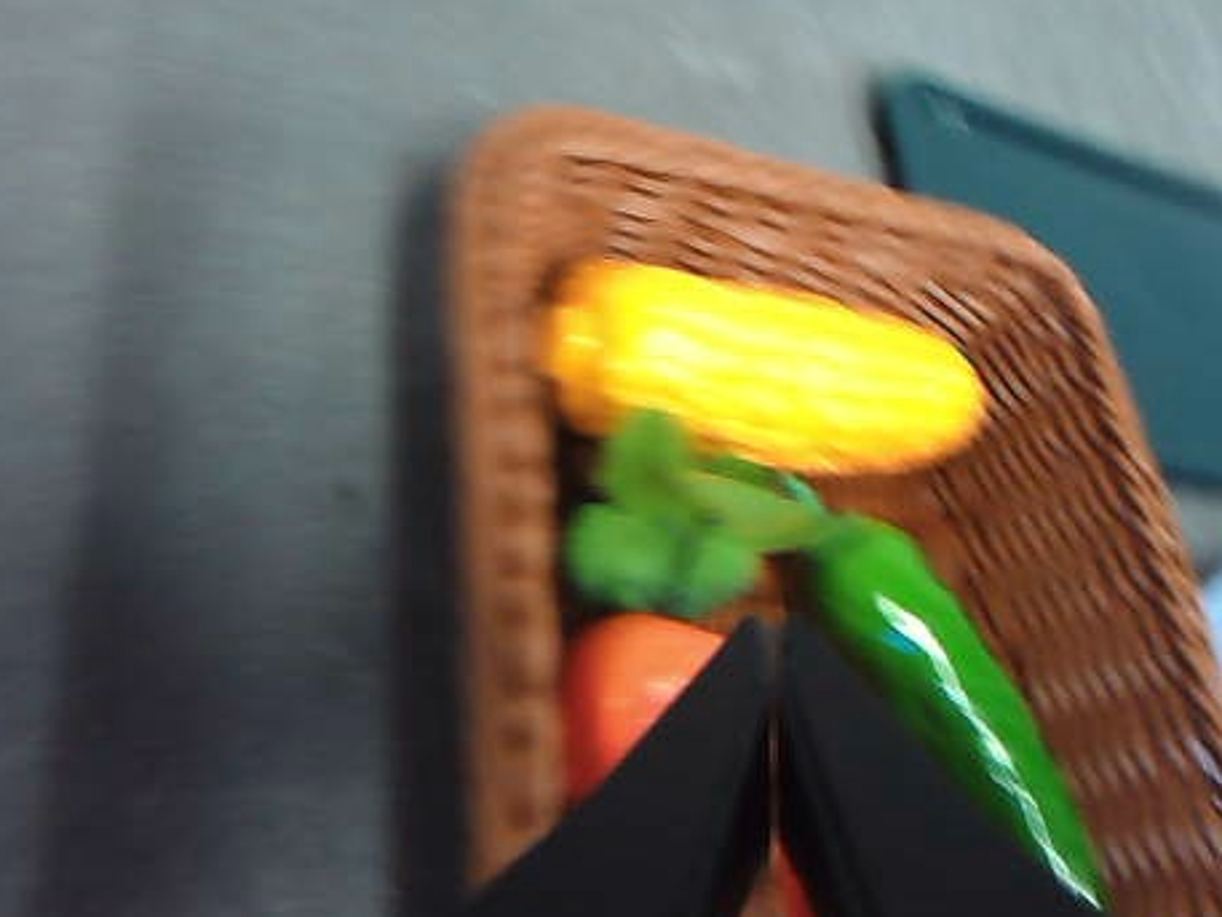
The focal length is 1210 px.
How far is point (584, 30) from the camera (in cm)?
40.5
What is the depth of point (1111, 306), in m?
0.485
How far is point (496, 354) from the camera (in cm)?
24.1
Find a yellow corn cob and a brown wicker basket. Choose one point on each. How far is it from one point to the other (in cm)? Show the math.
Yellow corn cob: pixel (792, 380), depth ≈ 29.4 cm
Brown wicker basket: pixel (1049, 522), depth ≈ 34.8 cm
Difference across the image ≈ 8.5 cm
Depth difference = 34.8 - 29.4 = 5.4 cm
Distance = √(difference across the image² + depth difference²) = √(8.5² + 5.4²) = 10.1 cm
